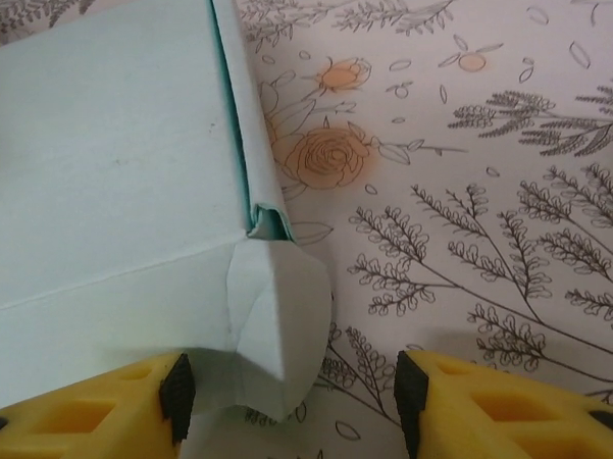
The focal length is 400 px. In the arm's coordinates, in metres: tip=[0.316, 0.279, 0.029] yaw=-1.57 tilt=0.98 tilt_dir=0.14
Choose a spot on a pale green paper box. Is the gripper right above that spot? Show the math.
Pale green paper box: pixel (126, 237)
Going straight down, the gripper lands at: (294, 370)
Offset right in the image ≈ -0.032 m
Offset up in the image ≈ 0.026 m
Image right, in the arm's axes = (cos(yaw), sin(yaw)) = (cos(-1.57), sin(-1.57)) = (0.001, -1.000)
Image up, in the arm's axes = (-sin(yaw), cos(yaw)) = (1.000, 0.001)
Move = offset right × image right + offset up × image up = -0.032 × (0.001, -1.000) + 0.026 × (1.000, 0.001) = (0.026, 0.032) m
New position = tip + move = (0.316, 0.279) + (0.026, 0.032) = (0.342, 0.311) m
Length of the move = √(0.026² + 0.032²) = 0.041 m
Lined up (within 0.02 m)? 0.041 ≥ 0.02, so no
